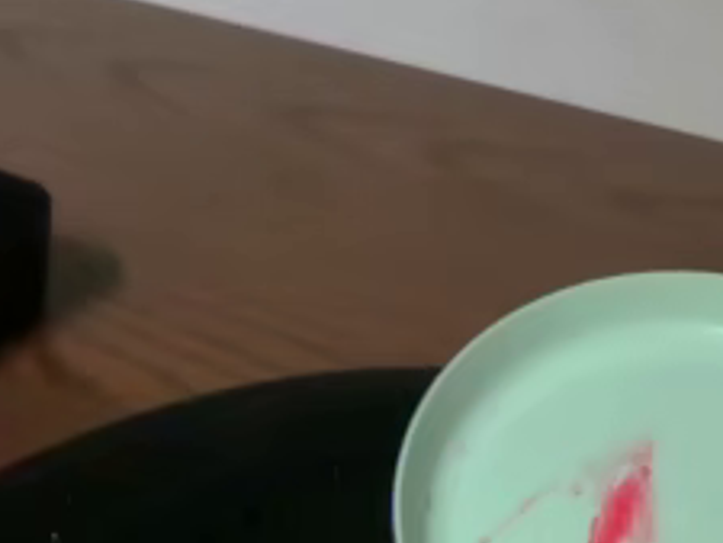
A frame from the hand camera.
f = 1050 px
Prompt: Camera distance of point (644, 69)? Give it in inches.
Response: Roughly 22.9 inches.

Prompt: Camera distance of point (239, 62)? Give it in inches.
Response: Roughly 25.4 inches.

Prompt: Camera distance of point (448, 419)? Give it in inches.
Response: Roughly 13.1 inches.

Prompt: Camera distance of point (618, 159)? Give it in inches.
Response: Roughly 22.0 inches.

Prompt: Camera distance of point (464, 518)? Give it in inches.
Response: Roughly 12.3 inches.

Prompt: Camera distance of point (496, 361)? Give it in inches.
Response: Roughly 13.5 inches.

